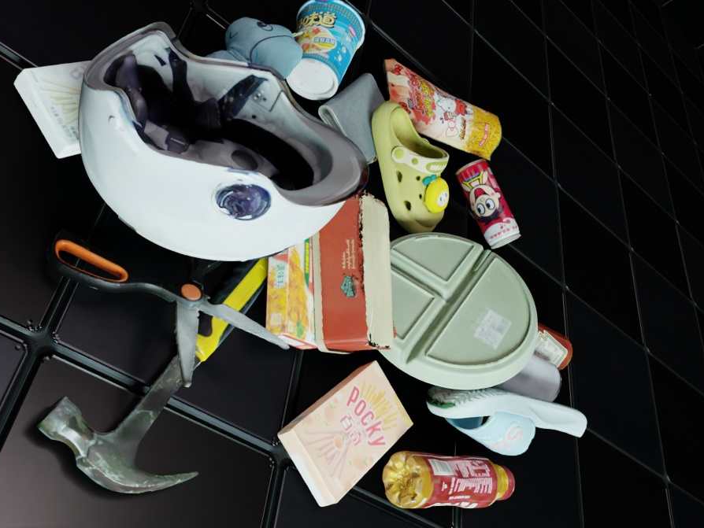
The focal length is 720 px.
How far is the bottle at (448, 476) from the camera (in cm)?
80.3
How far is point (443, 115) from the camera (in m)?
1.111
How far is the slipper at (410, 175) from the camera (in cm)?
97.7
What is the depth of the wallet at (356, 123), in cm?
99.6
